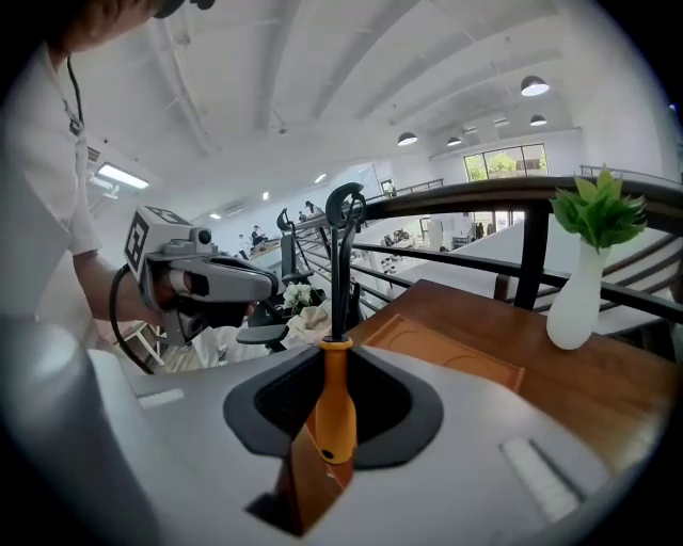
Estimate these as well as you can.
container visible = YES.
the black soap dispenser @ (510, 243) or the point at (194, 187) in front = Not in the image.
